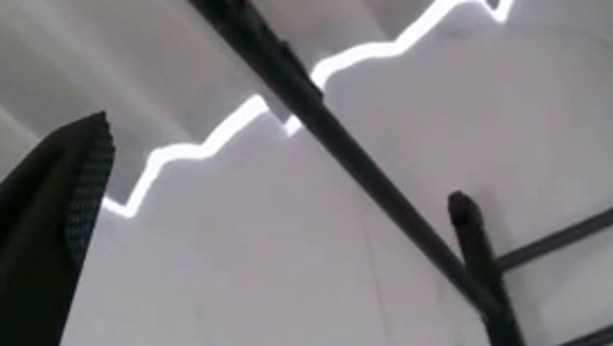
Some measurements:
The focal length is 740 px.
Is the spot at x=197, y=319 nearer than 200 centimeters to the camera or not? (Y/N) Y.
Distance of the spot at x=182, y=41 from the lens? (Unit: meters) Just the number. 1.260
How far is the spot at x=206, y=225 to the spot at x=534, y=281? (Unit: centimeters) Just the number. 59.6
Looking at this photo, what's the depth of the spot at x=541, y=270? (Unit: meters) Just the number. 0.904
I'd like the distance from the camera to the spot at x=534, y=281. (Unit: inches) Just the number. 35.4
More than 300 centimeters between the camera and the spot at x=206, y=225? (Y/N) N.
